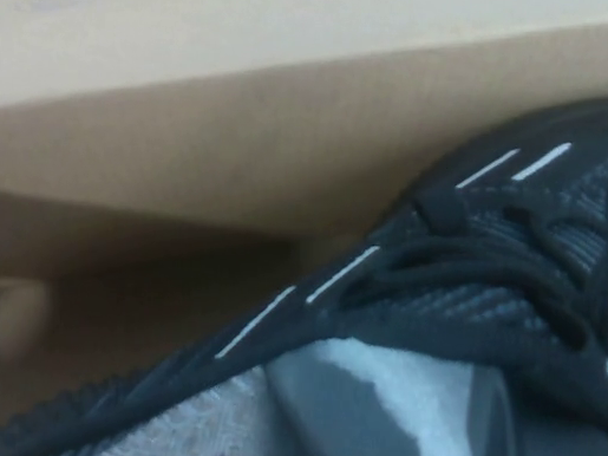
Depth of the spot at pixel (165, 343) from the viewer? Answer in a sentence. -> From the viewpoint of this photo, the spot at pixel (165, 343) is 0.286 meters away.
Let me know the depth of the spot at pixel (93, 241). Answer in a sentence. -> In this image, the depth of the spot at pixel (93, 241) is roughly 0.267 meters.
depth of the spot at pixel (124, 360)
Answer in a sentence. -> The spot at pixel (124, 360) lies at roughly 0.284 meters from the camera.
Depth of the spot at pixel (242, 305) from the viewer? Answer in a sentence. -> The depth of the spot at pixel (242, 305) is 0.292 meters.
